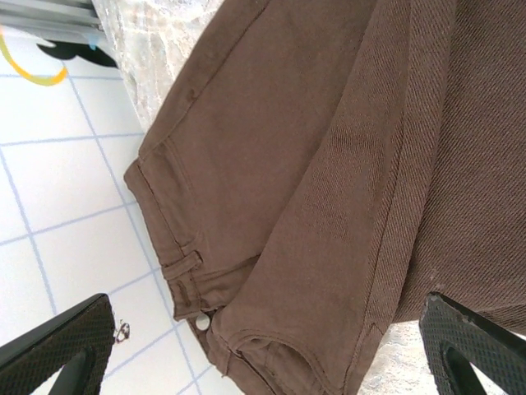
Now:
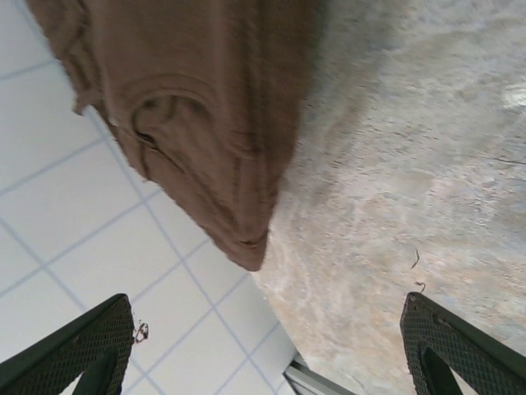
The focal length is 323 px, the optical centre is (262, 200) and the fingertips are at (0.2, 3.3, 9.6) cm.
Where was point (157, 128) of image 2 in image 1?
[252, 351]
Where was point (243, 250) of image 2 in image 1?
out of view
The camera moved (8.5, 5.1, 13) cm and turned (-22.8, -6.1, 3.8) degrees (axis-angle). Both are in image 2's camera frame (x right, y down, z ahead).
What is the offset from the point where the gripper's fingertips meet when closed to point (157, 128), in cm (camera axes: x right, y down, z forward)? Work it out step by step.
Match in image 1: (252, 351)
Lens distortion: small
With the camera's turn undone = (252, 351) rotated by (22.8, 6.1, -3.8) degrees = (291, 212)
Parallax in x = 291 - 157 = 134 px
Pixels from centre = 291 - 262 = 29 px
Depth = (focal length * move right - pixels from centre * move ahead) / parallax = (323 * 8.5 - 29 * 13) / 134 = (2745.5 - 377) / 134 = 2368.5 / 134 = 17.7 cm
Right of the camera = (x - centre x) * depth / focal length = (157 - 262) * 17.7 / 323 = -5.8 cm
Down from the camera = (y - centre y) * depth / focal length = (128 - 200) * 17.7 / 323 = -3.9 cm
Offset = (right, down, depth) - fingertips = (-5.8, -3.9, 17.7) - (0.2, 3.3, 9.6) = (-6.0, -7.2, 8.1) cm
Between the fingers? no
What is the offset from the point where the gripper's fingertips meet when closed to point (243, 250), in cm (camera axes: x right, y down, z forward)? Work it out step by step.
Match in image 1: out of view, so can't triangulate
Depth ~ 16.7 cm
Right of the camera = (x - centre x) * depth / focal length = (243 - 262) * 16.7 / 323 = -1.0 cm
Down from the camera = (y - centre y) * depth / focal length = (250 - 200) * 16.7 / 323 = 2.6 cm
Offset = (right, down, depth) - fingertips = (-1.0, 2.6, 16.7) - (0.2, 3.3, 9.6) = (-1.2, -0.7, 7.1) cm
Between the fingers? no
